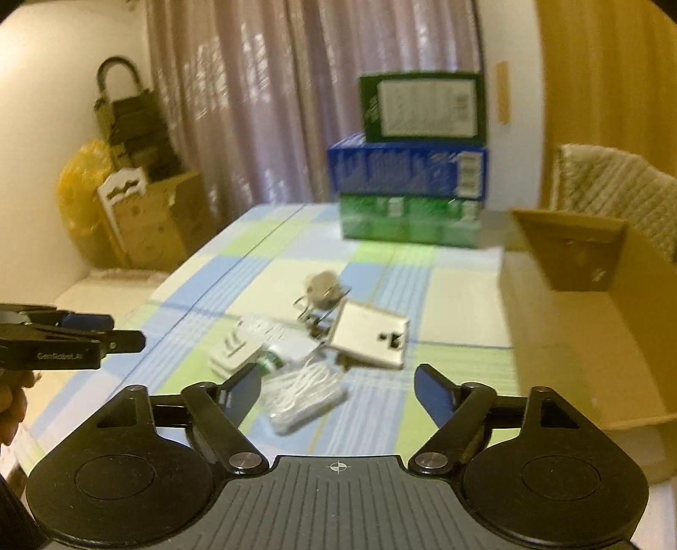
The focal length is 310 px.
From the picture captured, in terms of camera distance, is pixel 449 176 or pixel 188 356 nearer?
pixel 188 356

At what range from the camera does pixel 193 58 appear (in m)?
1.38

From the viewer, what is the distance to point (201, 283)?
0.55 metres

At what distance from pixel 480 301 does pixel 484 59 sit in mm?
1240

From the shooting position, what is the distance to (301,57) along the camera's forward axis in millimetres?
1252

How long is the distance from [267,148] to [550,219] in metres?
1.54

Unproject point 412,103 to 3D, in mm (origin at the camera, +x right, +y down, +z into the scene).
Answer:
(116, -273, 443)

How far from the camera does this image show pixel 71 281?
1273mm

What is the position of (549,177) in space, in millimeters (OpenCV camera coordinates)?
(486, -232, 594)

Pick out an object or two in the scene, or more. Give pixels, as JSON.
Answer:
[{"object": "coiled white cable", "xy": [305, 392]}]

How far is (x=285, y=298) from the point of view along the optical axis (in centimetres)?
48.1

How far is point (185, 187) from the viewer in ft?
3.81

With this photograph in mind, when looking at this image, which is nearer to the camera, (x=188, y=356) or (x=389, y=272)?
(x=188, y=356)

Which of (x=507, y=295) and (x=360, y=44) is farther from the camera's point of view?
(x=360, y=44)

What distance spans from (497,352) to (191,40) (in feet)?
6.66

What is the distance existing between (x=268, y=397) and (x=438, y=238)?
1.332 feet

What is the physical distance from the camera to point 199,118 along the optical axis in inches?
62.87

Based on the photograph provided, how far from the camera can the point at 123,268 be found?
1.29m
